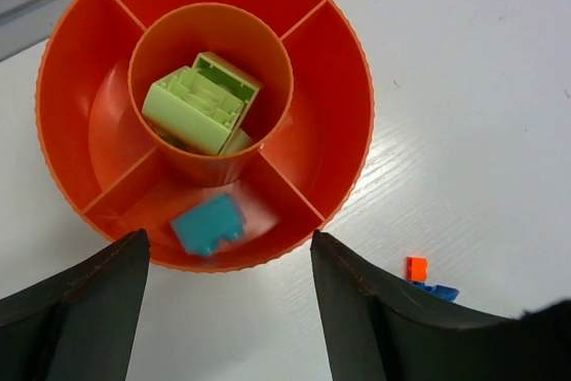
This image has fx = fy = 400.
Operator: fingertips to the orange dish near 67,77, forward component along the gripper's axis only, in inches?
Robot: 3.2
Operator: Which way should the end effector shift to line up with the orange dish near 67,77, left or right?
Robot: left
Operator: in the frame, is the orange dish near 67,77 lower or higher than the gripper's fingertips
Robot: higher
